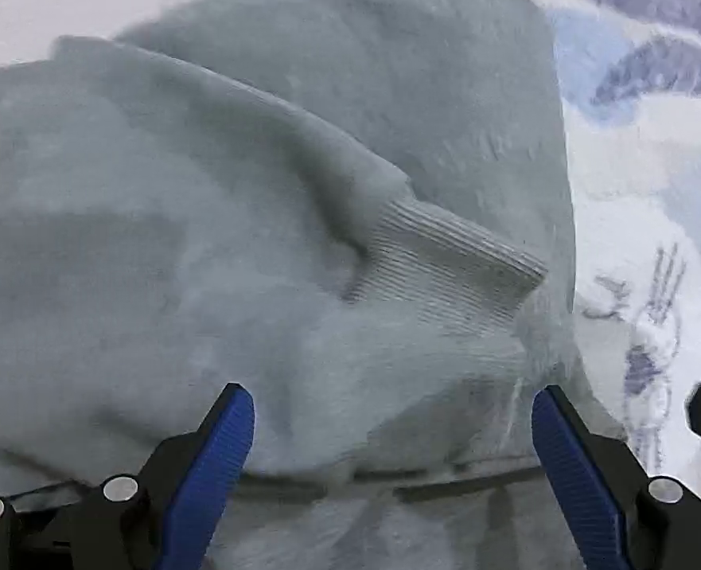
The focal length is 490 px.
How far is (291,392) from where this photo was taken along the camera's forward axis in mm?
134

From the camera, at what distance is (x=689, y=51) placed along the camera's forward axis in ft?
0.803

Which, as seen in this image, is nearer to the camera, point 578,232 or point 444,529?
point 444,529

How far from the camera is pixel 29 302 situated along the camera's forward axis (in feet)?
0.404

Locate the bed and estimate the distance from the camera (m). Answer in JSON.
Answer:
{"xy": [670, 230], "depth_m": 0.213}

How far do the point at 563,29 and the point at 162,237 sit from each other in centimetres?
23.8

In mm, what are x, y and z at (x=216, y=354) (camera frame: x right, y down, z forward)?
(-37, 19, 131)

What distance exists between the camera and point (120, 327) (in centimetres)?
12.7

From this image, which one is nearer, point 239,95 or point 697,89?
point 239,95

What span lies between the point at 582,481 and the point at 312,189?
10.0 centimetres

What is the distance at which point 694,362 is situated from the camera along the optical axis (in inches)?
7.96

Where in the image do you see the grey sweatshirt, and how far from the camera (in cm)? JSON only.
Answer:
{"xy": [170, 247], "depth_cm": 13.1}

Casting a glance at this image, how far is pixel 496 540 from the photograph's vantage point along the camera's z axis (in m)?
0.174

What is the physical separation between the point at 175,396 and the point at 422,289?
0.076 meters

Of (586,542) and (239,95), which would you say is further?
(239,95)

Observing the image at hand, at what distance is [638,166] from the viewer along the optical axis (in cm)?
21.7

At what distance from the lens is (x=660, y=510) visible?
62mm

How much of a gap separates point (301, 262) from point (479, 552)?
0.449 feet

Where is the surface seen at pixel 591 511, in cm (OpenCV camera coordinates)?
(4.2, 4.1, 7.3)
